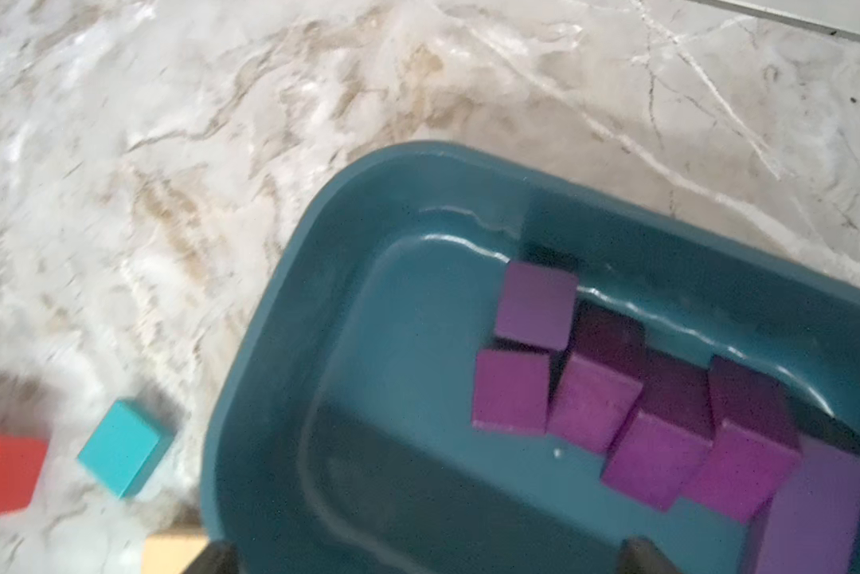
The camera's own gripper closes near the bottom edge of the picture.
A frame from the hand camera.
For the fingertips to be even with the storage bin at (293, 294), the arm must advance 0.115 meters.
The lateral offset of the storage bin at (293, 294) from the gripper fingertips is 0.053 meters left.
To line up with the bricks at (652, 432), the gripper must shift right.
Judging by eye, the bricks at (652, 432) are 0.204 meters from the camera.
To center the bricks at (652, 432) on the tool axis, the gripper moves 0.084 meters right and 0.057 meters down.
